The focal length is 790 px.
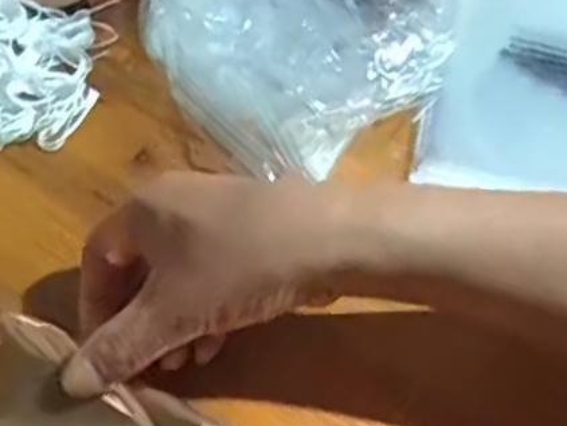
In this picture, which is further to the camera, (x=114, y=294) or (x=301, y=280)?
(x=114, y=294)

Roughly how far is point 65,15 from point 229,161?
0.14 m

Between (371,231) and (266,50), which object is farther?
(266,50)

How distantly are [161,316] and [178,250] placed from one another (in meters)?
0.03

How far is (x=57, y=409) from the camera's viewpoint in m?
0.31

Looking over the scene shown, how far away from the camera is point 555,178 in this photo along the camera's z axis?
0.54 metres

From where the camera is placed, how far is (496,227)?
0.933ft

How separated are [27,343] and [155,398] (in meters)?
0.06

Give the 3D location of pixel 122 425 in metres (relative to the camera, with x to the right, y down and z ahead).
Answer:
(-0.065, 0.085, 0.314)

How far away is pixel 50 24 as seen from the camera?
45.4 cm

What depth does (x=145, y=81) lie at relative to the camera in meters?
0.45

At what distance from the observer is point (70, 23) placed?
455mm

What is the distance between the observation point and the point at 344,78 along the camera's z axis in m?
0.39

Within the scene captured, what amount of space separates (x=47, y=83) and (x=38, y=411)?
19.1cm

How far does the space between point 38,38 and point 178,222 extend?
8.45 inches

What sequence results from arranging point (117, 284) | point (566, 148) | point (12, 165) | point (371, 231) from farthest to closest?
point (566, 148) > point (12, 165) > point (117, 284) > point (371, 231)

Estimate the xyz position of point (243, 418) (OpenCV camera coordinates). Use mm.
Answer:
(-17, 86, 331)

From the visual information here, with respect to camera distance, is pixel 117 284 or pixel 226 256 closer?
pixel 226 256

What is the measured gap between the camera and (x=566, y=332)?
0.30 m

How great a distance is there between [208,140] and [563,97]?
222 millimetres

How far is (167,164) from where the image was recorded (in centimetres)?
41.5

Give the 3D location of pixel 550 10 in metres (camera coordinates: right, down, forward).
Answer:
(0.168, -0.128, 0.509)

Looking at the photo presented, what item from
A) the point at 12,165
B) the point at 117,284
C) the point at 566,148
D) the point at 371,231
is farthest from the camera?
the point at 566,148
